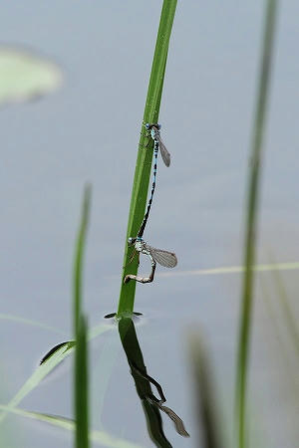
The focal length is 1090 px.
The scene depth at the mating damselfly pair is 33cm.
Seen from the camera, point (105, 340) lies at a depth of 33cm.
Point (21, 325) and point (167, 353) are 5cm apart.
Going straight from the mating damselfly pair at (140, 241) to point (105, 340) covers 3cm.
Point (21, 325) lies at roughly 33cm from the camera.
Point (134, 312) has a depth from the camera of 34cm.
The distance between the camera and point (167, 353) comes out to 32cm.
